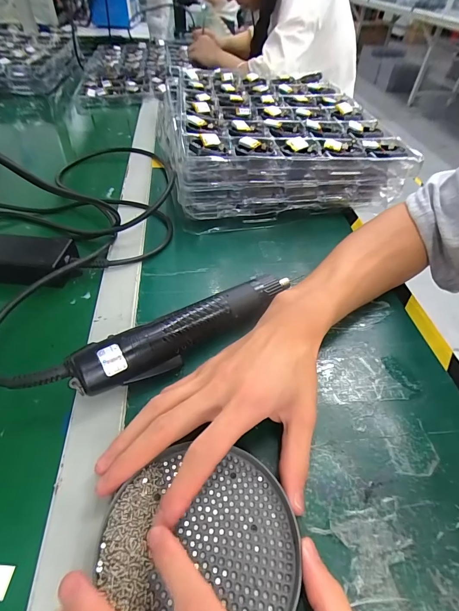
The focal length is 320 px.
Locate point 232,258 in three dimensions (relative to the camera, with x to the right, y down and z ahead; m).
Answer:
(0.003, -0.058, 0.398)

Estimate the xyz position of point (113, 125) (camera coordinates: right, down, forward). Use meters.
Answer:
(-0.311, -0.484, 0.869)

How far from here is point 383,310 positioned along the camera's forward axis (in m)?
0.345

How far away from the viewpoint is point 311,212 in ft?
1.498

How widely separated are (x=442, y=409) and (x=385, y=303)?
12.1 cm

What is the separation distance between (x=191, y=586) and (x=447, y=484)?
18.8 cm

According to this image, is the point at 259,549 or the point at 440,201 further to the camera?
the point at 440,201

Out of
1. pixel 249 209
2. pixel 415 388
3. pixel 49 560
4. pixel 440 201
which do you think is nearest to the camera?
pixel 49 560

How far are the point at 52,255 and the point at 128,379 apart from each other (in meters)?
0.184

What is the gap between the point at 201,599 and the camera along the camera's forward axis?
0.144 meters

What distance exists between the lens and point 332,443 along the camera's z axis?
0.244 meters

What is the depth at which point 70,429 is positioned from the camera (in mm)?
241

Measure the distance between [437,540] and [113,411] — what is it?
0.237m

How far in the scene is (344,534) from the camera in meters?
0.204

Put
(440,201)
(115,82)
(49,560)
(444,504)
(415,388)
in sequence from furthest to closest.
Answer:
(115,82)
(440,201)
(415,388)
(444,504)
(49,560)

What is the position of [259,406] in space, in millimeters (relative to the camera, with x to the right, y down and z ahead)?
(20, 66, 209)

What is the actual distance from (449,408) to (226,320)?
0.200 metres

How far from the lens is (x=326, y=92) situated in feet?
1.997

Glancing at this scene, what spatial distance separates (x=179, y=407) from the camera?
215 mm

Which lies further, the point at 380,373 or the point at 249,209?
the point at 249,209

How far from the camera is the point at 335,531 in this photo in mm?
205

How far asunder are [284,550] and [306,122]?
516mm

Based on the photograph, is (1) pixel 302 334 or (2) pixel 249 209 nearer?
(1) pixel 302 334
